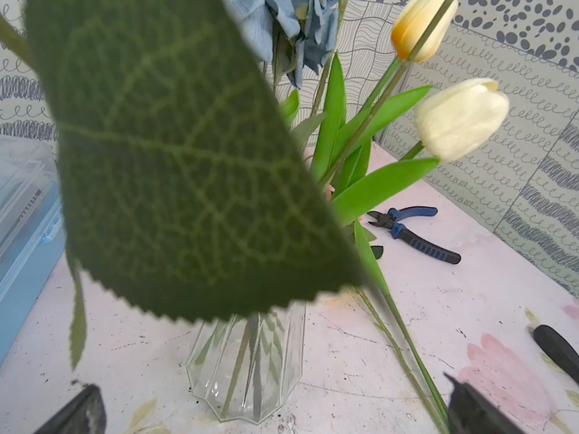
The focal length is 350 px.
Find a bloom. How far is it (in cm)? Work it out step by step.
Position in the image: (458, 115)
Edge pixels: (444, 90), (480, 143)
Size in pixels = √((480 - 444)² + (143 - 90)²) = 64 px
Real size ≈ 3.2 cm
Distance from the camera = focal length × real size / size in pixels = 350 × 3.2 / 64 = 17.5 cm
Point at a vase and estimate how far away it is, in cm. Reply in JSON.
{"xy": [244, 364], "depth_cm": 27.7}
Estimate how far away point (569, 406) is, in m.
0.402
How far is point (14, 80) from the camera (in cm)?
43.0
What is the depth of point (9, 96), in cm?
43.7
